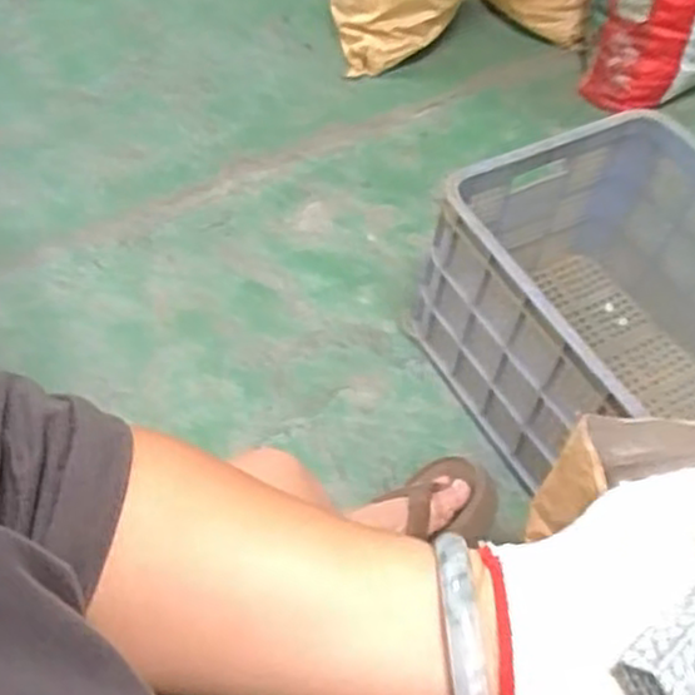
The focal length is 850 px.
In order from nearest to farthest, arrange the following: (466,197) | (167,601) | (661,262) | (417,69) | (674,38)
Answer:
(167,601)
(466,197)
(661,262)
(674,38)
(417,69)

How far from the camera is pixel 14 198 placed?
1.415 meters

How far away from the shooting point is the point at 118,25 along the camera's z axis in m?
1.624

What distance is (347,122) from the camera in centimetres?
155.6

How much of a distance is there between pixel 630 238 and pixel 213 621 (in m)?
1.121

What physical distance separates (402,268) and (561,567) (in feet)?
3.487

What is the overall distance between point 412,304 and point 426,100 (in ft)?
1.755

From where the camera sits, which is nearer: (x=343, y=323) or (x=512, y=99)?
(x=343, y=323)

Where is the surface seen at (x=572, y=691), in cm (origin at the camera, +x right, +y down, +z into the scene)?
(6.5, 10.2, 27.5)

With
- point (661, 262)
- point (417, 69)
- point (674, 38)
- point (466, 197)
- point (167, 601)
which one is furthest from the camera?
point (417, 69)

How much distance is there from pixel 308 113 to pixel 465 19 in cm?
40.8

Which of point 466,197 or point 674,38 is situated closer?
point 466,197

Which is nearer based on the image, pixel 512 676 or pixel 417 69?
pixel 512 676

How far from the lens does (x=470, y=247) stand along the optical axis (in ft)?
3.471

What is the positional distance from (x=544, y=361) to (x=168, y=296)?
58.8 cm

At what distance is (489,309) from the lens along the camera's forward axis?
1074 millimetres

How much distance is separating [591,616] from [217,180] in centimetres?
125.2

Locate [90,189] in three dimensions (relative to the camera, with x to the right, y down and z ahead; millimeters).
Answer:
(-458, -282, 1445)

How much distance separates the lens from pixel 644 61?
4.986ft

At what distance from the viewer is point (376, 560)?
0.980 feet

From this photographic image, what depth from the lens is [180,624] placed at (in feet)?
0.906

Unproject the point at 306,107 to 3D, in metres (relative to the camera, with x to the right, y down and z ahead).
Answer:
(-0.079, -0.451, 1.560)

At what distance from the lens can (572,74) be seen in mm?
1643
